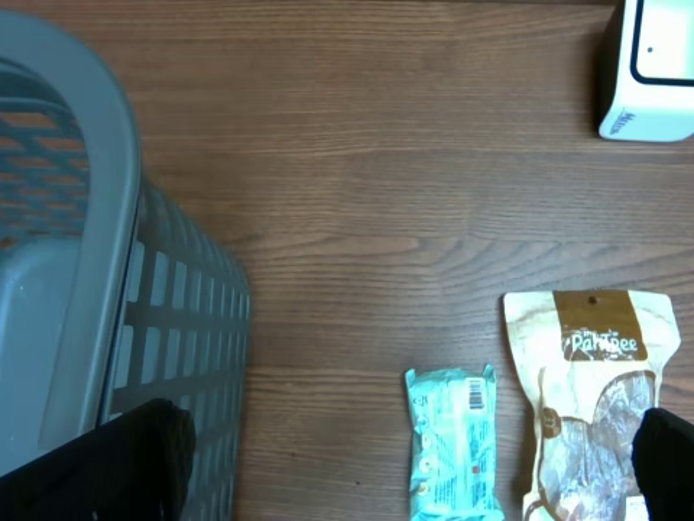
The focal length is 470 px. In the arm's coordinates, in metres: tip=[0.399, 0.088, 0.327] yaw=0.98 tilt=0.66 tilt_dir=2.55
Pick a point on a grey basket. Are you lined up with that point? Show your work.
Grey basket: at (97, 294)
Spot straight below the gripper: (409, 375)
Offset right in the picture ≈ -0.087 m
Offset up in the picture ≈ 0.032 m
Picture right, in the arm's axes = (cos(yaw), sin(yaw)) = (cos(0.98), sin(0.98)) = (0.557, 0.830)
Picture up, in the arm's axes = (-sin(yaw), cos(yaw)) = (-0.830, 0.557)
Move = offset right × picture right + offset up × picture up = -0.087 × (0.557, 0.830) + 0.032 × (-0.830, 0.557) = (-0.075, -0.054) m
New position = tip + move = (0.399, 0.088) + (-0.075, -0.054) = (0.324, 0.034) m
Length of the move = √((-0.075)² + (-0.054)²) = 0.092 m
Lined up (within 0.02 m)? 0.092 ≥ 0.02, so no
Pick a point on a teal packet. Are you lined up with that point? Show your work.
Teal packet: at (451, 395)
Spot straight below the gripper: (409, 375)
Offset right in the picture ≈ 0.036 m
Offset up in the picture ≈ -0.016 m
Picture right, in the arm's axes = (cos(yaw), sin(yaw)) = (cos(0.98), sin(0.98)) = (0.557, 0.830)
Picture up, in the arm's axes = (-sin(yaw), cos(yaw)) = (-0.830, 0.557)
Move = offset right × picture right + offset up × picture up = 0.036 × (0.557, 0.830) + (-0.016) × (-0.830, 0.557) = (0.033, 0.021) m
New position = tip + move = (0.399, 0.088) + (0.033, 0.021) = (0.432, 0.109) m
Length of the move = √(0.033² + 0.021²) = 0.039 m
Lined up (within 0.02 m)? 0.039 ≥ 0.02, so no
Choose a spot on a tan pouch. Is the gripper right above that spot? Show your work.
Tan pouch: at (596, 339)
Spot straight below the gripper: (409, 375)
Offset right in the picture ≈ 0.155 m
Offset up in the picture ≈ 0.031 m
Picture right, in the arm's axes = (cos(yaw), sin(yaw)) = (cos(0.98), sin(0.98)) = (0.557, 0.830)
Picture up, in the arm's axes = (-sin(yaw), cos(yaw)) = (-0.830, 0.557)
Move = offset right × picture right + offset up × picture up = 0.155 × (0.557, 0.830) + 0.031 × (-0.830, 0.557) = (0.061, 0.146) m
New position = tip + move = (0.399, 0.088) + (0.061, 0.146) = (0.460, 0.234) m
Length of the move = √(0.061² + 0.146²) = 0.158 m
Lined up (within 0.02 m)? 0.158 ≥ 0.02, so no
